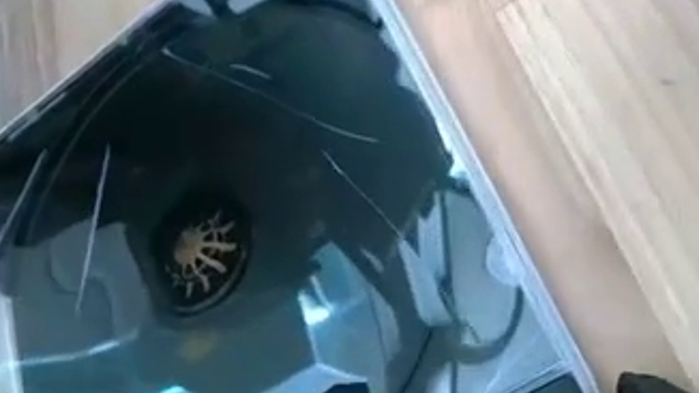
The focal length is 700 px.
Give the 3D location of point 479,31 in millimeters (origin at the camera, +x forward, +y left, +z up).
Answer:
(126, -23, 29)

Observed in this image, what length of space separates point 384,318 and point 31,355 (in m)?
0.089

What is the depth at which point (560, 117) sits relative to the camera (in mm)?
111

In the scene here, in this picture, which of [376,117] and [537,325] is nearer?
[537,325]

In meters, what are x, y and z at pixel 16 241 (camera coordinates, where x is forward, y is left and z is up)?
(0.175, 0.079, -0.011)

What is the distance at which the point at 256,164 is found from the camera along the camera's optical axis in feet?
0.484

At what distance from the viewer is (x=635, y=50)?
0.353ft

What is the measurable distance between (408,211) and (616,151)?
3.7 cm

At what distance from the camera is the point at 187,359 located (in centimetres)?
14.0

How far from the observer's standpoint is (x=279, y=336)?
13.1cm

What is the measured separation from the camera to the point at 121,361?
0.148 metres

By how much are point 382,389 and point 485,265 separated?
1.08 inches

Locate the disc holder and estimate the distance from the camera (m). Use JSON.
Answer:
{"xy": [200, 252], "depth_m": 0.147}

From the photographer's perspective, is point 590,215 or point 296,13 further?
point 296,13

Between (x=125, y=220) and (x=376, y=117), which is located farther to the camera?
(x=125, y=220)

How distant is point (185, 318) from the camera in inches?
5.64

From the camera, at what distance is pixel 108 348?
15.0 cm

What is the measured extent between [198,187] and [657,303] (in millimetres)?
98
